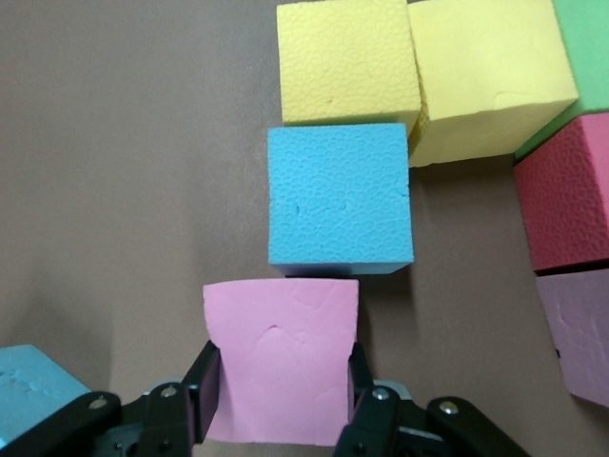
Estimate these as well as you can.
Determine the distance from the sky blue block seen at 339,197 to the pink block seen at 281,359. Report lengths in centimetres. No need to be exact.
The pink block seen at 281,359 lies at a distance from the sky blue block seen at 339,197 of about 7 cm.
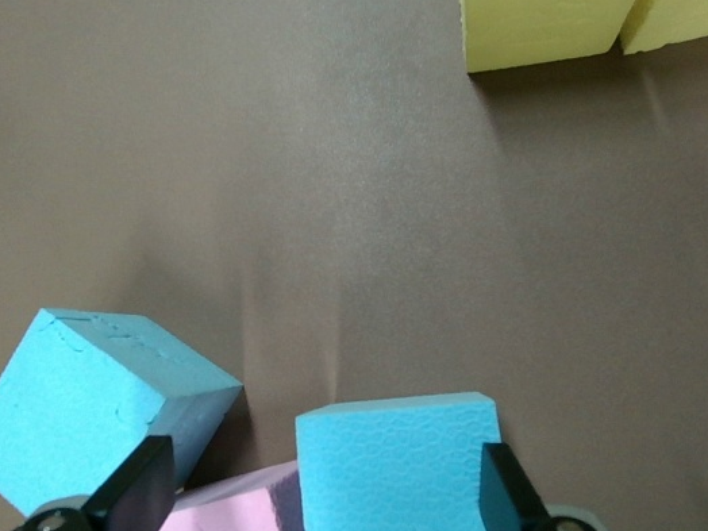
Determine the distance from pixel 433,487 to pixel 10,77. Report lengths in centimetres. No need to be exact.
Pixel 10,77 lies at a distance from pixel 433,487 of about 30 cm.
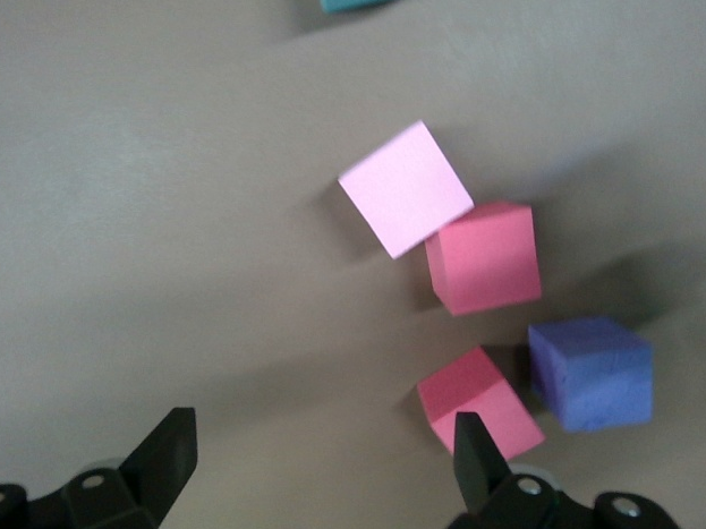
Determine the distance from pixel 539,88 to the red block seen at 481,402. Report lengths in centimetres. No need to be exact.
The red block seen at 481,402 lies at a distance from pixel 539,88 of about 23 cm.
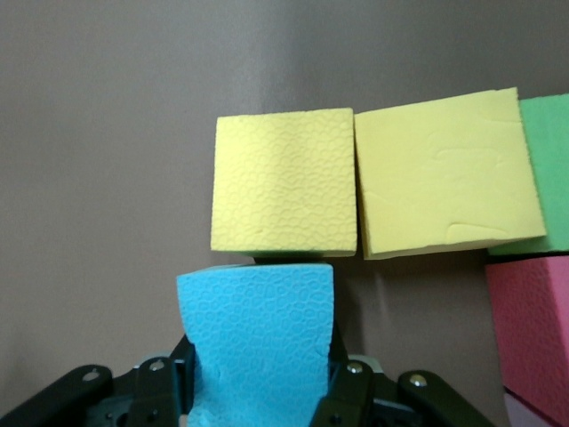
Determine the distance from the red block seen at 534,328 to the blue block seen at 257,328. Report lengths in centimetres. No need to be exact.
The blue block seen at 257,328 lies at a distance from the red block seen at 534,328 of about 11 cm.
